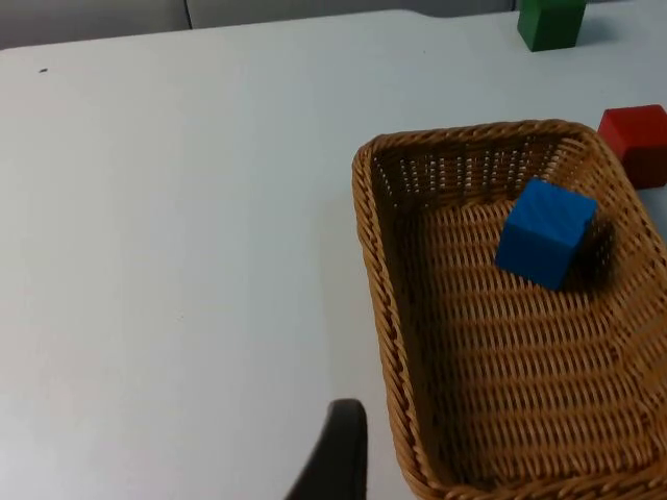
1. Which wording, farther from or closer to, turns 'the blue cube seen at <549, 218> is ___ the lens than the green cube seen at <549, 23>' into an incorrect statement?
farther from
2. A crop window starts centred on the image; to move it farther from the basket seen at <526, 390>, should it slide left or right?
left
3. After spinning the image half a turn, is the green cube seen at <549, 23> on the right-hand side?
no
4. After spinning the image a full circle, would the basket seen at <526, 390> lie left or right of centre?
right
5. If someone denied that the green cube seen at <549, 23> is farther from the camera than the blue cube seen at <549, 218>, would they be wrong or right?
wrong
